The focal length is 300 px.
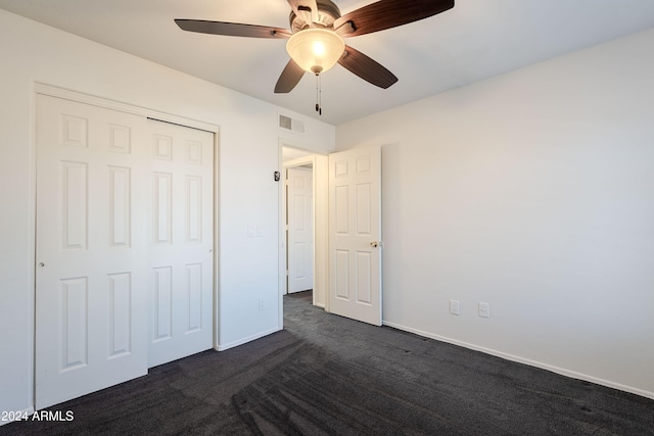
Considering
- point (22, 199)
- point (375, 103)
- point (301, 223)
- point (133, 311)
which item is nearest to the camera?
point (22, 199)

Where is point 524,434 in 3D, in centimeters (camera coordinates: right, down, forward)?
(113, 123, 170)

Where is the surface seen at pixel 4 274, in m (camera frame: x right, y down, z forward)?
(-1.96, 0.34, 1.82)

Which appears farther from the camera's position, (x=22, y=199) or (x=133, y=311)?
(x=133, y=311)

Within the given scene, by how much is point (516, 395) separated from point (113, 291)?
2.99m

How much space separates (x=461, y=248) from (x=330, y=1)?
2.36m

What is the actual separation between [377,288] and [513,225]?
153 centimetres

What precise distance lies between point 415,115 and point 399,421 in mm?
2795

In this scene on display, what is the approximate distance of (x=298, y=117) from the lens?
3.56 metres

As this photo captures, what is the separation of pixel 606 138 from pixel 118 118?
143 inches

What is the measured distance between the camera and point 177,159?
264 centimetres

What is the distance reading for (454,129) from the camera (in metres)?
2.96

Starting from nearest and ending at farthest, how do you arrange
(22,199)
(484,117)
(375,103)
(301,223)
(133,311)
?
(22,199) → (133,311) → (484,117) → (375,103) → (301,223)

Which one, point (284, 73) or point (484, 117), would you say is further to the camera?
point (484, 117)

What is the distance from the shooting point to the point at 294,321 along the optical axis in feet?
11.9

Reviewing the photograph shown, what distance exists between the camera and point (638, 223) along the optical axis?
208cm

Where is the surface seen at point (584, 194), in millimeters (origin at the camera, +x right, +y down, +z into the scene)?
(1959, -179, 2279)

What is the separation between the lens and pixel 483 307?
277cm

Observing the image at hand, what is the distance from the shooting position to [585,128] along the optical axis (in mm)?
2279

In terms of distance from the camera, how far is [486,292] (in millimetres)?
2756

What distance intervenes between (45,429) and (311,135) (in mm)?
3336

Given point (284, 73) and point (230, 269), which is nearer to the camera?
point (284, 73)

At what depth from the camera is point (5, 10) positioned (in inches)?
72.1
